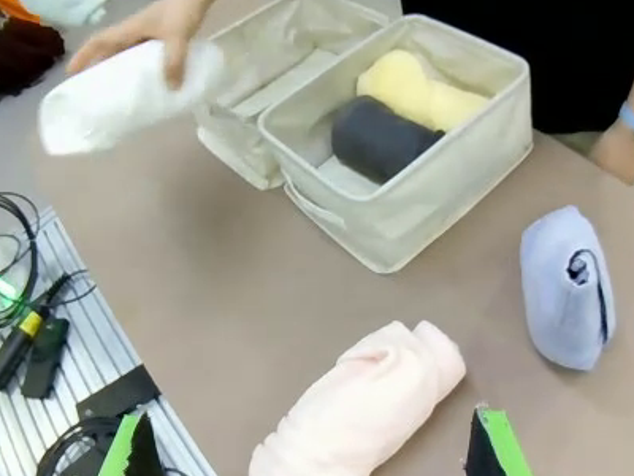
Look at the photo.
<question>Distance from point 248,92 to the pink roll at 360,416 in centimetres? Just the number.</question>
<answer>61.4</answer>
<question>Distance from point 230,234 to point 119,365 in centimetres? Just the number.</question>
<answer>30.7</answer>
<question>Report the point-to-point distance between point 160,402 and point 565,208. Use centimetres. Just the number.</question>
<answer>61.9</answer>
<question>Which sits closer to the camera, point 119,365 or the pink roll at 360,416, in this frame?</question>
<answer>pink roll at 360,416</answer>
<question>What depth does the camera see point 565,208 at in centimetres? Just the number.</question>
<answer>60.8</answer>
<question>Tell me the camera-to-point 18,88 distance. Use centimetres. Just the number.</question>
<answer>319.2</answer>
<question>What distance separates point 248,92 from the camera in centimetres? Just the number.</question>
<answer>93.7</answer>
